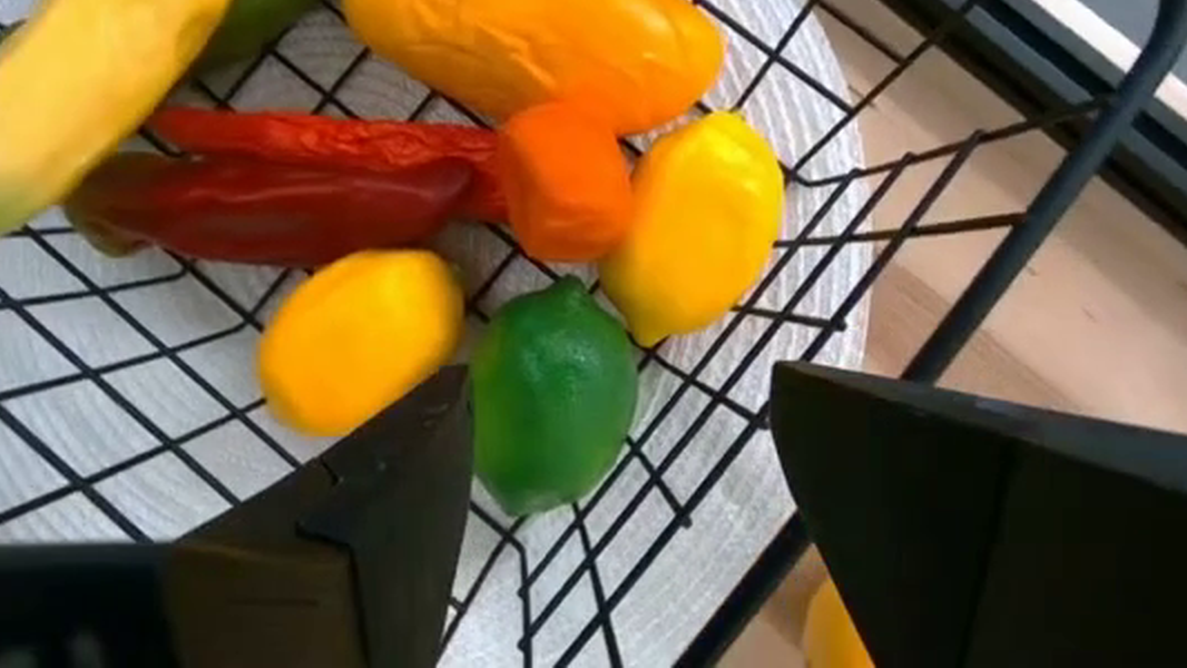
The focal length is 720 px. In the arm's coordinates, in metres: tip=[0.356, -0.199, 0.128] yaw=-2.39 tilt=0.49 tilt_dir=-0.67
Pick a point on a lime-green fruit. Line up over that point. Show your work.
Lime-green fruit: at (551, 390)
Spot straight below the gripper: (621, 379)
Error right in the picture ≈ -0.019 m
Error up in the picture ≈ -0.003 m
Picture right, in the arm's axes = (cos(yaw), sin(yaw)) = (cos(-2.39), sin(-2.39)) = (-0.731, -0.683)
Picture up, in the arm's axes = (-sin(yaw), cos(yaw)) = (0.683, -0.731)
Move = error right × picture right + error up × picture up = -0.019 × (-0.731, -0.683) + (-0.003) × (0.683, -0.731) = (0.012, 0.015) m
Goal = tip + move = (0.356, -0.199) + (0.012, 0.015) = (0.368, -0.184) m
Distance to move = √(0.012² + 0.015²) = 0.019 m
Lined up before the move (within 0.02 m)? 0.019 < 0.02, so yes
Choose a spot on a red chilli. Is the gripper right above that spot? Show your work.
Red chilli: at (279, 201)
Spot straight below the gripper: (621, 379)
Error right in the picture ≈ -0.100 m
Error up in the picture ≈ 0.051 m
Picture right, in the arm's axes = (cos(yaw), sin(yaw)) = (cos(-2.39), sin(-2.39)) = (-0.731, -0.683)
Picture up, in the arm's axes = (-sin(yaw), cos(yaw)) = (0.683, -0.731)
Move = error right × picture right + error up × picture up = -0.100 × (-0.731, -0.683) + 0.051 × (0.683, -0.731) = (0.108, 0.031) m
Goal = tip + move = (0.356, -0.199) + (0.108, 0.031) = (0.464, -0.168) m
Distance to move = √(0.108² + 0.031²) = 0.112 m
Lined up (within 0.02 m)? 0.112 ≥ 0.02, so no
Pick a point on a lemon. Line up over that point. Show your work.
Lemon: at (698, 221)
Spot straight below the gripper: (621, 379)
Error right in the picture ≈ 0.021 m
Error up in the picture ≈ 0.045 m
Picture right, in the arm's axes = (cos(yaw), sin(yaw)) = (cos(-2.39), sin(-2.39)) = (-0.731, -0.683)
Picture up, in the arm's axes = (-sin(yaw), cos(yaw)) = (0.683, -0.731)
Move = error right × picture right + error up × picture up = 0.021 × (-0.731, -0.683) + 0.045 × (0.683, -0.731) = (0.015, -0.047) m
Goal = tip + move = (0.356, -0.199) + (0.015, -0.047) = (0.371, -0.246) m
Distance to move = √(0.015² + (-0.047)²) = 0.049 m
Lined up before the move (within 0.02 m)? 0.049 ≥ 0.02, so no
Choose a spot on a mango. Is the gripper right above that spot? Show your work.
Mango: at (526, 12)
Spot straight below the gripper: (621, 379)
Error right in the picture ≈ -0.025 m
Error up in the picture ≈ 0.100 m
Picture right, in the arm's axes = (cos(yaw), sin(yaw)) = (cos(-2.39), sin(-2.39)) = (-0.731, -0.683)
Picture up, in the arm's axes = (-sin(yaw), cos(yaw)) = (0.683, -0.731)
Move = error right × picture right + error up × picture up = -0.025 × (-0.731, -0.683) + 0.100 × (0.683, -0.731) = (0.087, -0.056) m
Goal = tip + move = (0.356, -0.199) + (0.087, -0.056) = (0.443, -0.255) m
Distance to move = √(0.087² + (-0.056)²) = 0.103 m
Lined up (within 0.02 m)? 0.103 ≥ 0.02, so no
